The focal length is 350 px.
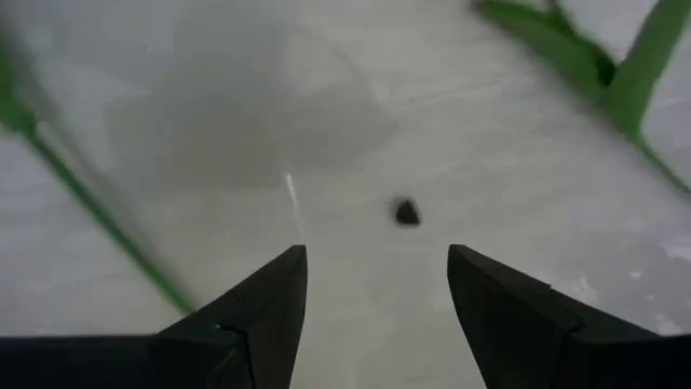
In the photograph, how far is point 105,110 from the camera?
0.114 m

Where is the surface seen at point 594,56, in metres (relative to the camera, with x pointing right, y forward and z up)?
(0.109, 0.153, 0.062)

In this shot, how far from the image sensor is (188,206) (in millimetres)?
134

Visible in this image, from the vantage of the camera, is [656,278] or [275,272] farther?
[656,278]

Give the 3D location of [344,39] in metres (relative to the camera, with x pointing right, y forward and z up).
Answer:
(-0.001, 0.126, 0.057)

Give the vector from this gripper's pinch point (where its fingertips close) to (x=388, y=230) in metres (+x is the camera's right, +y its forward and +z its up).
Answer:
(0.009, 0.056, 0.003)

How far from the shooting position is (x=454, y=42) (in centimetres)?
13.9

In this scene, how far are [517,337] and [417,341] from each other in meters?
0.146

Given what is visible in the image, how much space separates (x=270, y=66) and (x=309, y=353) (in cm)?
14.1

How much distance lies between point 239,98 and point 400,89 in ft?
0.204

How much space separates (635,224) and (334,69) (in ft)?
0.723

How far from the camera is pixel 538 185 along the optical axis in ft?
0.600

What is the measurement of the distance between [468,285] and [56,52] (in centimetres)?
13.7

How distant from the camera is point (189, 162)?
12.8 cm

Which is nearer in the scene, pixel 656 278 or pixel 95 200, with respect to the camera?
pixel 95 200

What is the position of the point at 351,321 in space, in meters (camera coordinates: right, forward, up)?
(0.002, 0.182, -0.064)

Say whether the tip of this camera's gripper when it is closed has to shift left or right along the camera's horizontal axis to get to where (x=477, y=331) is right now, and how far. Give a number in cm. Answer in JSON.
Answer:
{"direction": "right", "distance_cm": 2.2}

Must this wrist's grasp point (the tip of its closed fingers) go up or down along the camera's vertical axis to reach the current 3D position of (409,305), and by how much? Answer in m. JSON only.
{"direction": "down", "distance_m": 0.039}

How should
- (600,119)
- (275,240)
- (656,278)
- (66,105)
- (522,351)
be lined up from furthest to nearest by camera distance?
(656,278)
(600,119)
(275,240)
(66,105)
(522,351)

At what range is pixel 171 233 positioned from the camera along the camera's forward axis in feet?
0.447

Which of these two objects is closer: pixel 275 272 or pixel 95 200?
pixel 275 272

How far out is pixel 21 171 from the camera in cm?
11.3

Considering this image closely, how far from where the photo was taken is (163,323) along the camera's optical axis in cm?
15.1

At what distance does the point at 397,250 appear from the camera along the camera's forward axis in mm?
172

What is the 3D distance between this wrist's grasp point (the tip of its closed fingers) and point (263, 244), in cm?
6.1

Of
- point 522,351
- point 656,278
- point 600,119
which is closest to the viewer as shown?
point 522,351

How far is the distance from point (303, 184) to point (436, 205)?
66mm
